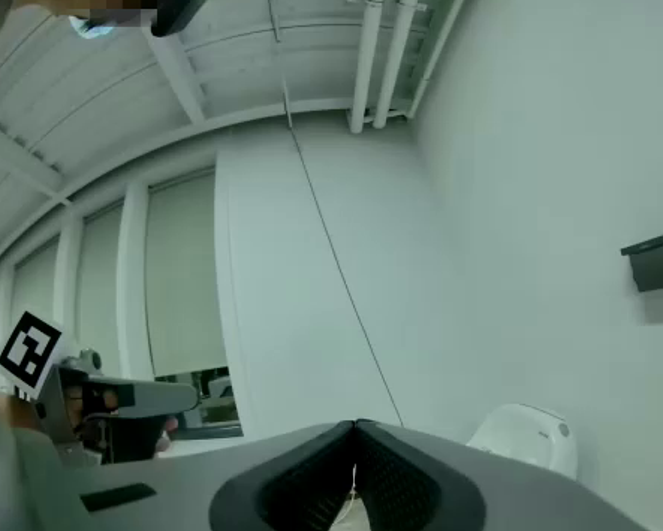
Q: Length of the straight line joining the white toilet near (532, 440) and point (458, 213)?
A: Best guess: 1.32 metres.
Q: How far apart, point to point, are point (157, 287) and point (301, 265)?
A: 1.23 metres
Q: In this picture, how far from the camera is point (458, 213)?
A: Looks like 1.36 metres.
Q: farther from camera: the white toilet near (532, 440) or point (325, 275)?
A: My answer is point (325, 275).
